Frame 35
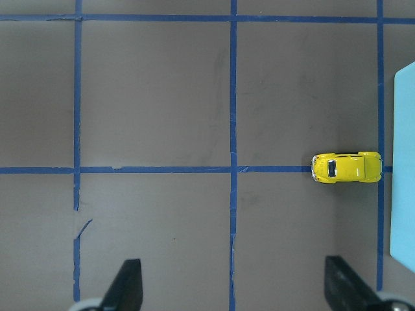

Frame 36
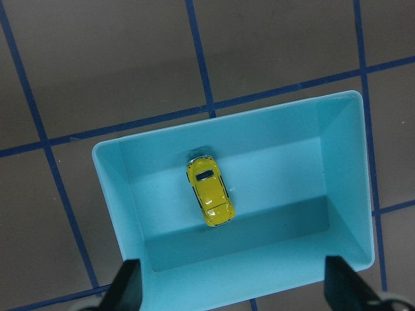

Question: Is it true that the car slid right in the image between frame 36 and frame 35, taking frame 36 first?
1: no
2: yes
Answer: 2: yes

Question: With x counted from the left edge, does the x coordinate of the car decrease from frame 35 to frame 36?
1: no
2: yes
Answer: 2: yes

